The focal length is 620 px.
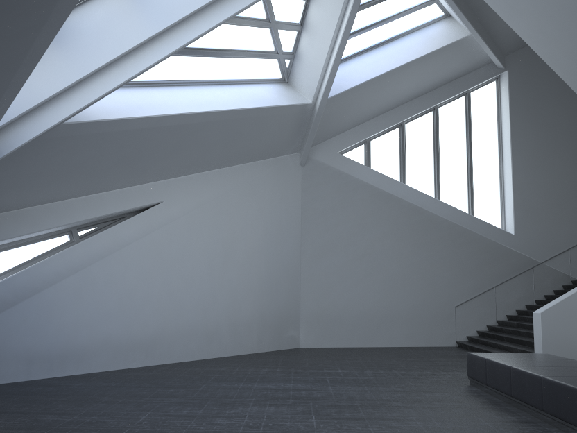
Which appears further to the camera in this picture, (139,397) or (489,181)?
(489,181)

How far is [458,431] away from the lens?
23.7 feet

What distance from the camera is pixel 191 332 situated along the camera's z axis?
14.5 m

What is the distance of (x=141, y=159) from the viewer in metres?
13.1

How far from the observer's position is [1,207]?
10.9 m

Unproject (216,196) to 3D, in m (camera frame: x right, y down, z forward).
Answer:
(-1.83, -0.52, 15.63)

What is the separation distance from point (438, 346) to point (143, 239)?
35.5 feet

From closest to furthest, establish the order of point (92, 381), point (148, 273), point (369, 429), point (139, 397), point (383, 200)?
point (369, 429)
point (139, 397)
point (92, 381)
point (148, 273)
point (383, 200)

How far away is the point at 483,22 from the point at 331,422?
50.7 feet

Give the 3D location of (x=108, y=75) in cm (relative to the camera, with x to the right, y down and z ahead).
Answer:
(-304, -238, 1033)

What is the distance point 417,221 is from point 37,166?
12.7 m

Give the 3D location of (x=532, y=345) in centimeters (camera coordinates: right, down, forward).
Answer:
(611, 323, 1545)

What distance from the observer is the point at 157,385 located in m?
10.5

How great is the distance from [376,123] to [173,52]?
1052 cm

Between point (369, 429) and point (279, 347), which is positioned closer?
point (369, 429)

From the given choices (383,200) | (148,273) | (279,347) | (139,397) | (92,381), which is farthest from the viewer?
(383,200)

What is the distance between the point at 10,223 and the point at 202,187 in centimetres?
515

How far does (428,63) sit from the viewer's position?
1933cm

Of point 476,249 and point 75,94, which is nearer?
point 75,94

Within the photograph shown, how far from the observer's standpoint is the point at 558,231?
2150 centimetres

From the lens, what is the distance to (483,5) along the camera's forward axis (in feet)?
60.7

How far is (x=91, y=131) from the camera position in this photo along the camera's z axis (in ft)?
37.1

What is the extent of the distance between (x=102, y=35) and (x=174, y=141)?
373cm
